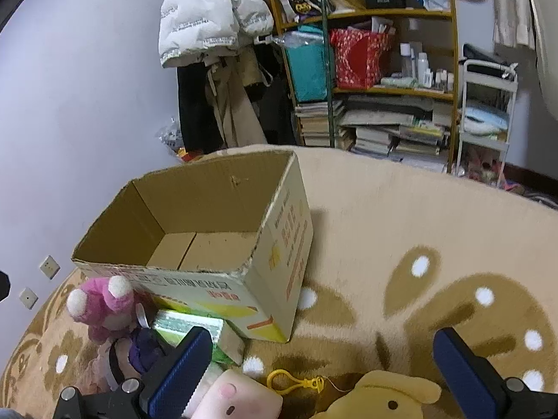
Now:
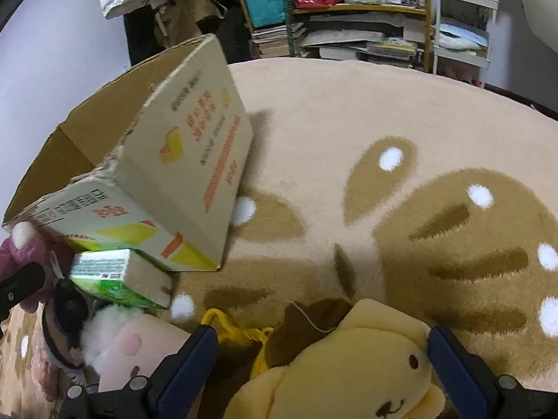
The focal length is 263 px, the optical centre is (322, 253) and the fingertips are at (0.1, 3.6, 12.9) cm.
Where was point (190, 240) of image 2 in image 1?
[277, 321]
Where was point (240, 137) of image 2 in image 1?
[307, 238]
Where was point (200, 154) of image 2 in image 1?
[287, 258]
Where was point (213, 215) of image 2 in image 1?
[289, 302]
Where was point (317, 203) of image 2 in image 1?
[364, 299]
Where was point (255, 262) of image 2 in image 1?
[316, 339]
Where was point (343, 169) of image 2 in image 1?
[384, 273]
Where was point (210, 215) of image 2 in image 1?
[288, 303]
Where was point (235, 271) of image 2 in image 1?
[299, 344]
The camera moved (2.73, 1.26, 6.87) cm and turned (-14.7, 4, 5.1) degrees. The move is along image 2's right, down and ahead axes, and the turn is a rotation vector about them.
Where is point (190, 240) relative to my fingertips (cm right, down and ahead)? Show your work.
Same point in image 1: (277, 321)
Lens distortion: too large to triangulate
Depth by eye ≈ 13.7 cm
Right of the camera ≈ -7.6 cm
Down from the camera ≈ -0.8 cm
Offset = (right, down, depth) − fingertips = (-7.6, -0.8, 13.7) − (0.1, 3.6, 12.9) = (-7.7, -4.4, 0.8) cm
Would the fingertips close on that exact spot? no
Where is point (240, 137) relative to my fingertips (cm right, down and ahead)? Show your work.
Same point in image 1: (307, 238)
Lens distortion: too large to triangulate
Depth by eye ≈ 19.5 cm
Right of the camera ≈ -6.8 cm
Down from the camera ≈ -9.6 cm
Offset = (right, down, depth) − fingertips = (-6.8, -9.6, 19.5) − (0.1, 3.6, 12.9) = (-6.9, -13.2, 6.6) cm
Would the fingertips close on that exact spot? no
